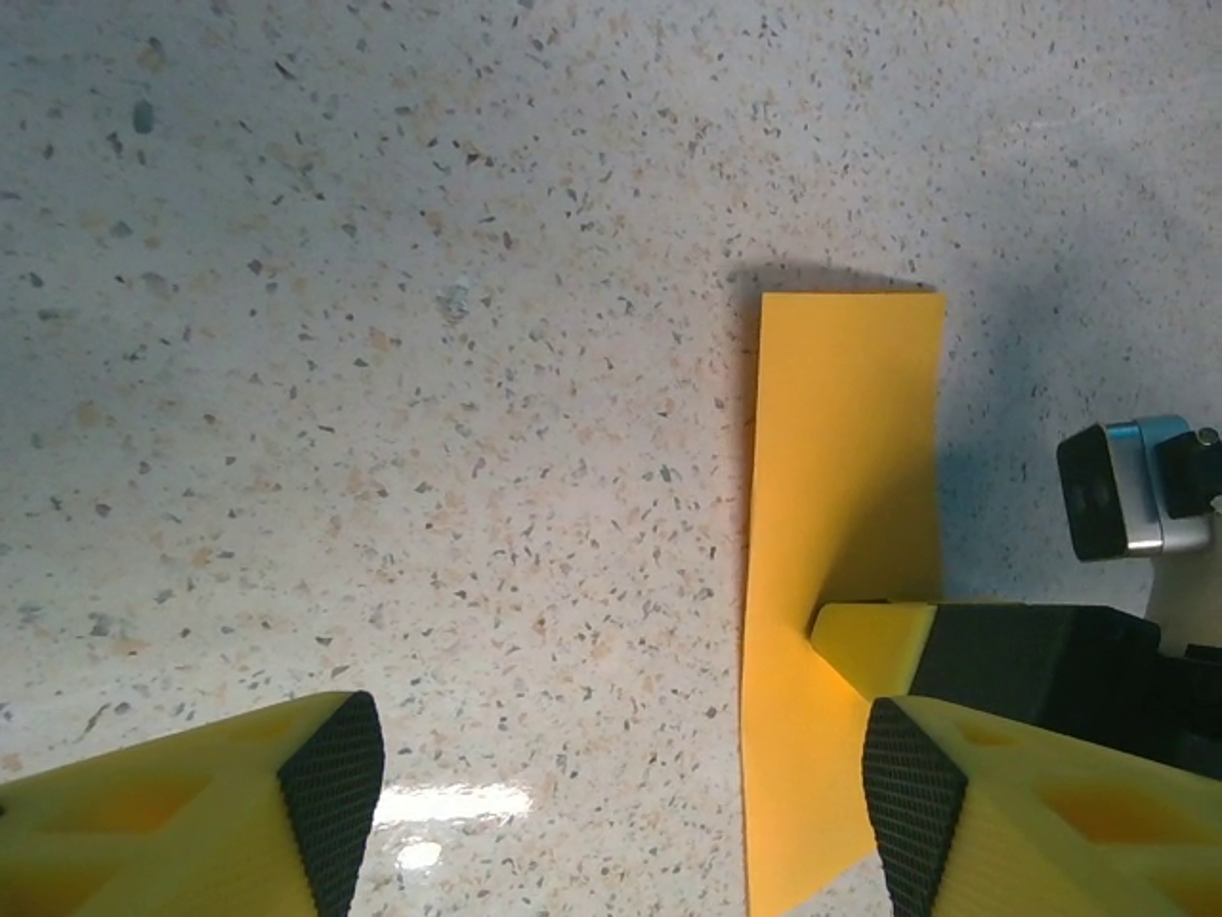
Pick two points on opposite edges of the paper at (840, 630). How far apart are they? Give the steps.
Actual size: about 20.1 cm
Endpoints: (829, 881), (856, 295)
Size in the image = sqrt((856 - 829)^2 + (881 - 295)^2) = 587 px
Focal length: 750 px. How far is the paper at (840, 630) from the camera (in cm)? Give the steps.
Depth = focal length * actual size / size in the image = 750 * 20.1 / 587 = 25.7 cm
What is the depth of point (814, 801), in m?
0.246
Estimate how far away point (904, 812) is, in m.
0.082
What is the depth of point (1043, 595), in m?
0.327
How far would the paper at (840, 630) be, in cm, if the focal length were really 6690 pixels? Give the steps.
Depth = focal length * actual size / size in the image = 6690 * 20.1 / 587 = 229.1 cm
